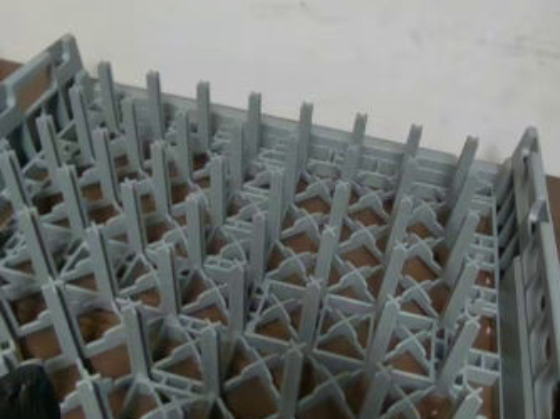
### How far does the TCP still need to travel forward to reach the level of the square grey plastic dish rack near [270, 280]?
12.2 inches

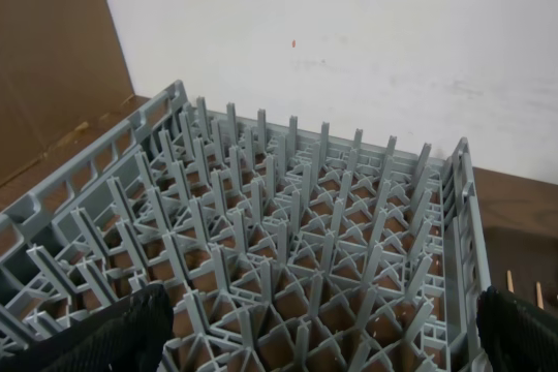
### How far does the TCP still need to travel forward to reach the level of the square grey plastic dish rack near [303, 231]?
12.2 inches

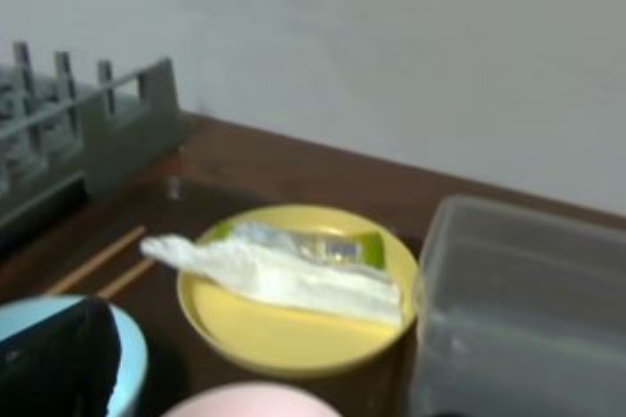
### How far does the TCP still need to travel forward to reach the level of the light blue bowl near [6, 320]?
7.5 inches

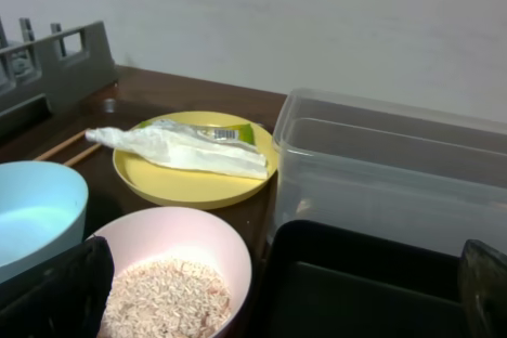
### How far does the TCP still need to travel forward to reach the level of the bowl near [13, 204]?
7.2 inches

